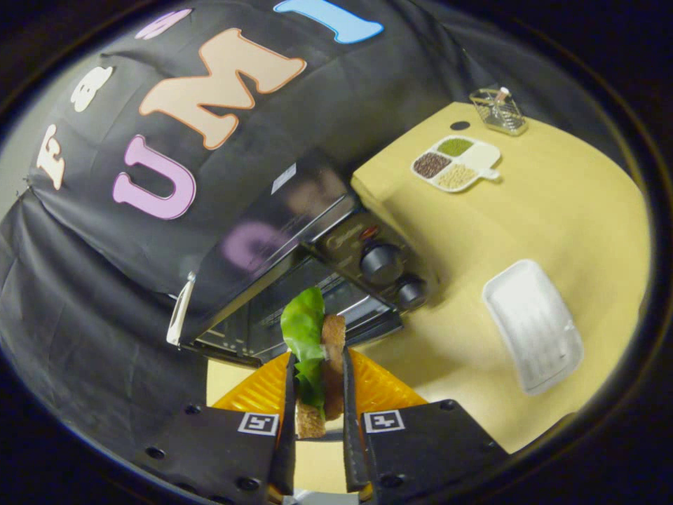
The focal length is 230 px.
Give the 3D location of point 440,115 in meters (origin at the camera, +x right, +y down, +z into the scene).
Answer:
(0.309, -0.457, 0.500)

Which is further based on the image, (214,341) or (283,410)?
(214,341)

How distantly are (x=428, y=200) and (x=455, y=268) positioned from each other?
0.163 metres

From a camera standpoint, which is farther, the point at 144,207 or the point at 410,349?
the point at 144,207

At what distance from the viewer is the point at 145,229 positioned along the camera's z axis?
0.604m

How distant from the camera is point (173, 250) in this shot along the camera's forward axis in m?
0.695

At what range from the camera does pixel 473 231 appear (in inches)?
11.55

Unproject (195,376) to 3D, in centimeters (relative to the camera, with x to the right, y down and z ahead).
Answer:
(-53.9, 55.0, 63.7)

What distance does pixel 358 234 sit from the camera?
0.178m

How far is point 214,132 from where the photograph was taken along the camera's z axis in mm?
459

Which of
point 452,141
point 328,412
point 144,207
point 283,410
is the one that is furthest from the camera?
point 144,207

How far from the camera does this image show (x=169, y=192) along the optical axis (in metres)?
0.550

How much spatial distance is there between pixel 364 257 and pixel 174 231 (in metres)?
0.743

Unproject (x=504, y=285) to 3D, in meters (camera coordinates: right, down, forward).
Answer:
(0.204, 0.043, 0.221)

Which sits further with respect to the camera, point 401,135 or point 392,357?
point 401,135

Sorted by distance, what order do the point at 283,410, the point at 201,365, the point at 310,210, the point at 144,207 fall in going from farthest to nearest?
1. the point at 201,365
2. the point at 144,207
3. the point at 310,210
4. the point at 283,410

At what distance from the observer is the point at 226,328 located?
32.3cm

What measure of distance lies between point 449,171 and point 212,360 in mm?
546

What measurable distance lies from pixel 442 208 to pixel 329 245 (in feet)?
0.861

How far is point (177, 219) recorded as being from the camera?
0.624 meters

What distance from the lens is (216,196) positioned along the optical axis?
609mm

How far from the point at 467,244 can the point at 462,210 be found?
7.4 cm

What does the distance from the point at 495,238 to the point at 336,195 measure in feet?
0.778
